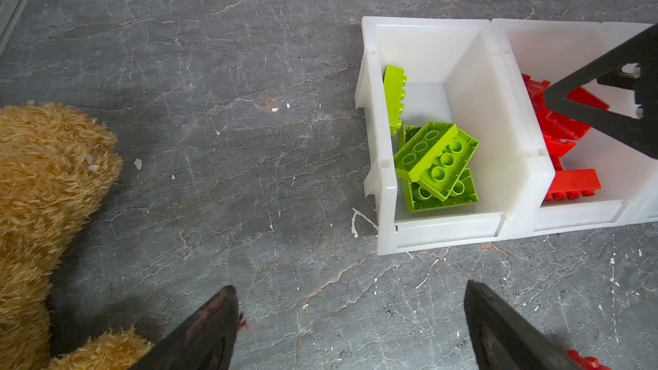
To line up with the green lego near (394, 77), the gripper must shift right.
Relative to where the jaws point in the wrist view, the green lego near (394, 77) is 0.05 metres up.
